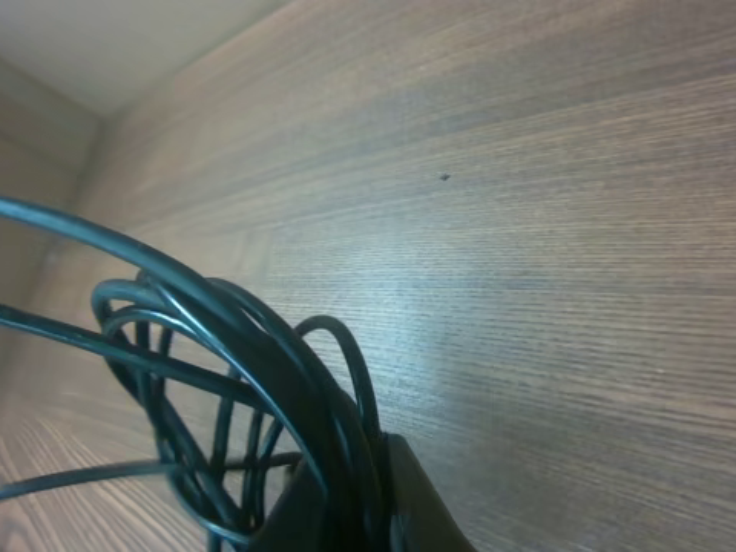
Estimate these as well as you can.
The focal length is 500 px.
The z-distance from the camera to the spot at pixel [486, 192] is 273 millimeters.
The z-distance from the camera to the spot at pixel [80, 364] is 569 millimeters.
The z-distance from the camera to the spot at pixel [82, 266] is 688 millimeters.
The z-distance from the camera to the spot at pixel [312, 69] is 452 millimeters.
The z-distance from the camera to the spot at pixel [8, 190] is 809 millimeters.
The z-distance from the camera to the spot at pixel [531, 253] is 242 millimeters.
